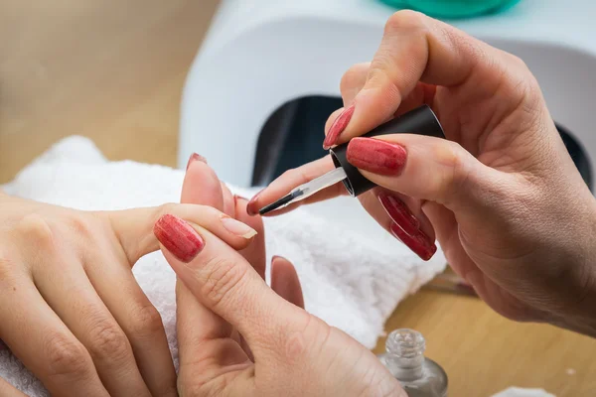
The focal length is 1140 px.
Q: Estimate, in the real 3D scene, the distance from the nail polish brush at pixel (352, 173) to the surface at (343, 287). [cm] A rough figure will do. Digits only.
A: 11
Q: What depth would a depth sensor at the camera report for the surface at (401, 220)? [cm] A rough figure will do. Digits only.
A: 41
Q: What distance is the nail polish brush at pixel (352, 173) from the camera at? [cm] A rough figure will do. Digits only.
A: 36
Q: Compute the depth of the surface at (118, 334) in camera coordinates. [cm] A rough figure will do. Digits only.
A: 36
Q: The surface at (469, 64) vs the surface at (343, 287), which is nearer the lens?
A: surface at (469, 64)
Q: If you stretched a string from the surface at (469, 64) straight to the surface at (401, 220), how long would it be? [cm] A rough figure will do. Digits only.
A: 6
